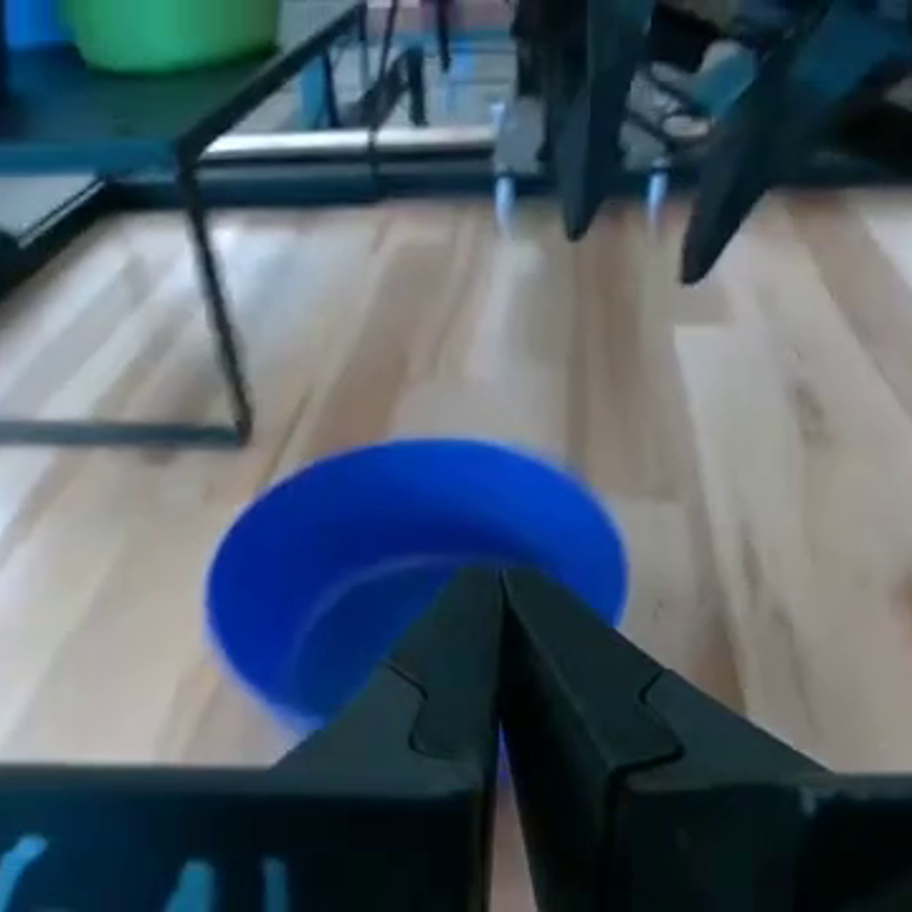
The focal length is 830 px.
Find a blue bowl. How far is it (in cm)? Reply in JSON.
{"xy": [345, 545], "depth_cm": 26.6}
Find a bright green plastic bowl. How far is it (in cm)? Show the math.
Location: (150, 49)
Edge pixels: (74, 36), (274, 36)
Size in the image = 274 - 74 = 200 px
Physical size ~ 8.9 cm
Depth = focal length * physical size / size in the image = 830 * 8.9 / 200 = 36.9 cm
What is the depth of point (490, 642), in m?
0.080
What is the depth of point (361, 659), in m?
0.248
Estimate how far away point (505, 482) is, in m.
0.263
